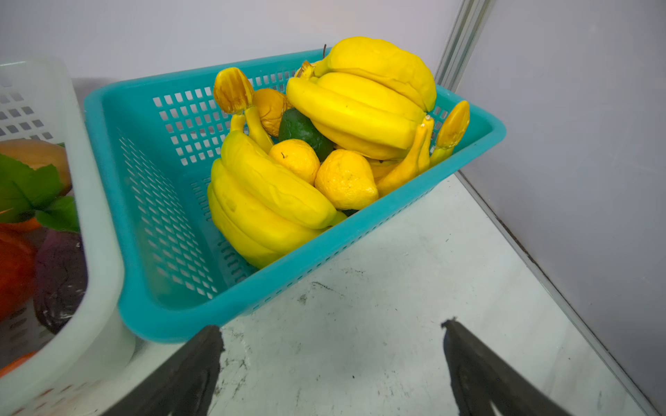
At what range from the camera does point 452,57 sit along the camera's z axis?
1.309ft

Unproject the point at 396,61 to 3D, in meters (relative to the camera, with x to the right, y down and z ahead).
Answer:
(0.065, -0.127, 0.225)

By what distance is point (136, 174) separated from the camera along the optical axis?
0.19m

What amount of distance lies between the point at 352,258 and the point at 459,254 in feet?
0.41

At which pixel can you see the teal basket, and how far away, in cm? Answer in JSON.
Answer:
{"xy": [144, 216], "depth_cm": 15.5}

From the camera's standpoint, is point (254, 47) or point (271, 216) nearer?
point (271, 216)

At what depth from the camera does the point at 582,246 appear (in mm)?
271

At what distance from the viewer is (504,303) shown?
0.24 m

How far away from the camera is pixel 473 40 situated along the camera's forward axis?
0.37m

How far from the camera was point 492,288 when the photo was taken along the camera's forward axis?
9.67 inches

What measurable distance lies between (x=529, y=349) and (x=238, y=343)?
258mm

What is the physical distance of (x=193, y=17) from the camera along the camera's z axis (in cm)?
29.8

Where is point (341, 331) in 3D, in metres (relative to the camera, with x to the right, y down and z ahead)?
(0.011, 0.108, 0.205)

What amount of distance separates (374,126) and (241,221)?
5.49 inches

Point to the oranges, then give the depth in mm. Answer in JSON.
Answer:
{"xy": [345, 179], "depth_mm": 204}

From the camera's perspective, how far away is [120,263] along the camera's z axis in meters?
0.12

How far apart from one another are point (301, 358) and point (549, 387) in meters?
0.21

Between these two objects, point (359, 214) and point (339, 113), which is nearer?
point (359, 214)
